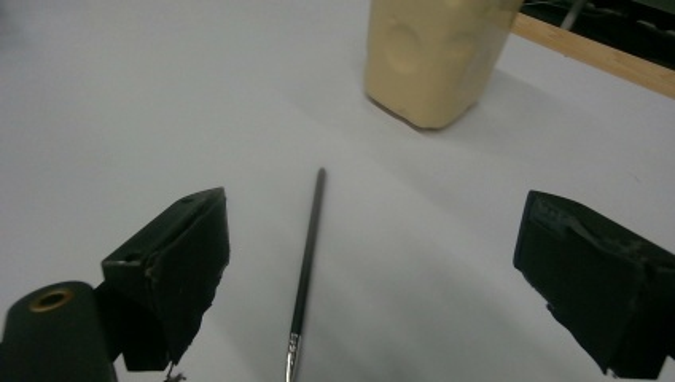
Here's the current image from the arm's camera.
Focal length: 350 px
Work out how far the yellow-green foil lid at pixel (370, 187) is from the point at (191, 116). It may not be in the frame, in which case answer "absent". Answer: absent
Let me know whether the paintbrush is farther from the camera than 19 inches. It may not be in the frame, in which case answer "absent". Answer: no
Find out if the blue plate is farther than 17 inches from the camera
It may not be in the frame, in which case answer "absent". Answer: absent
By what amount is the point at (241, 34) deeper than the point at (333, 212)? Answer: I'd say 5.1 inches.
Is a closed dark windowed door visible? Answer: no
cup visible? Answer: yes
